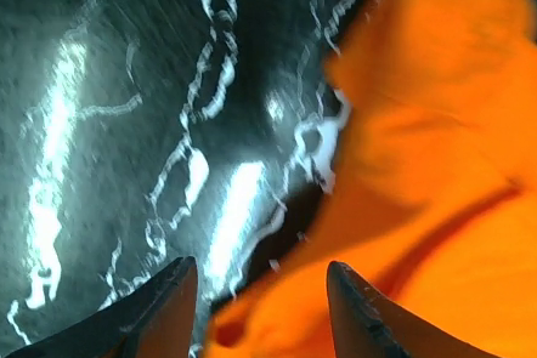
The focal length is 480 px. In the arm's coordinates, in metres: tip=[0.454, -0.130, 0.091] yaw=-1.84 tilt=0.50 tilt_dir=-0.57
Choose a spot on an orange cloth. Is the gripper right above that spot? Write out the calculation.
Orange cloth: at (461, 227)
Where the gripper would land: (237, 186)
Error right in the picture ≈ 0.109 m
Error up in the picture ≈ -0.022 m
Picture right, in the arm's axes = (cos(yaw), sin(yaw)) = (cos(-1.84), sin(-1.84)) = (-0.266, -0.964)
Picture up, in the arm's axes = (-sin(yaw), cos(yaw)) = (0.964, -0.266)
Move = error right × picture right + error up × picture up = 0.109 × (-0.266, -0.964) + (-0.022) × (0.964, -0.266) = (-0.050, -0.099) m
Goal = tip + move = (0.454, -0.130) + (-0.050, -0.099) = (0.404, -0.229) m
Distance to move = √((-0.050)² + (-0.099)²) = 0.111 m
Lined up (within 0.02 m)? 0.111 ≥ 0.02, so no
